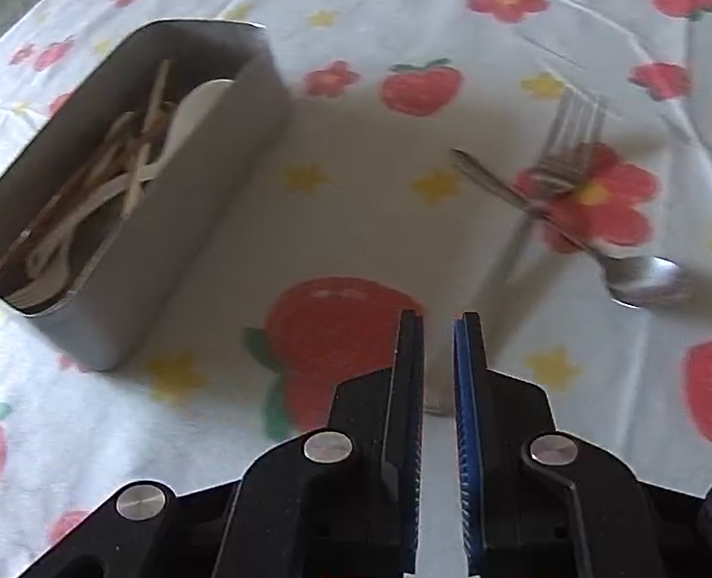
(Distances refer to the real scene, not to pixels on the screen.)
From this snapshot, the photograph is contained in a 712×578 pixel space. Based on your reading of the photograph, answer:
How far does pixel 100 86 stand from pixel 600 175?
0.308 m

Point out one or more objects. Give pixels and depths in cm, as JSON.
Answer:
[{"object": "tin", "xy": [207, 161], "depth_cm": 29.3}, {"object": "fork", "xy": [571, 142], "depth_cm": 28.7}]

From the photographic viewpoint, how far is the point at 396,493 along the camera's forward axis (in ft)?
0.265

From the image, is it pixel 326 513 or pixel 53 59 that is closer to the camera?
pixel 326 513

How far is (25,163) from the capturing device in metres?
0.316

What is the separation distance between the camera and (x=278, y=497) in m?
0.076

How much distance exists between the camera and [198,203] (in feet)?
0.974

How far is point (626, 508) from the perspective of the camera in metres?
0.068

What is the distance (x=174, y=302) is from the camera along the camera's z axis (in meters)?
0.295

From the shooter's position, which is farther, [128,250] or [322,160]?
[322,160]

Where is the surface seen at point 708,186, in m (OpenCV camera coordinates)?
(0.171, -0.045, 0.252)

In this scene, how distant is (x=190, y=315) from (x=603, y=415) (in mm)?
193

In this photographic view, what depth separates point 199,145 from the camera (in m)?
0.285

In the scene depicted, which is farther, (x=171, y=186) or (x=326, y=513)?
(x=171, y=186)

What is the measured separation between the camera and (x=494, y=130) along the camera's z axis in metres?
0.306

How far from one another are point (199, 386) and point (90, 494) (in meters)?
0.076

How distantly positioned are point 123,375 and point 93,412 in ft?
0.081

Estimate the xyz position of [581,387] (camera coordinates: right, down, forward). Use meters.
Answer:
(0.087, 0.041, 0.222)
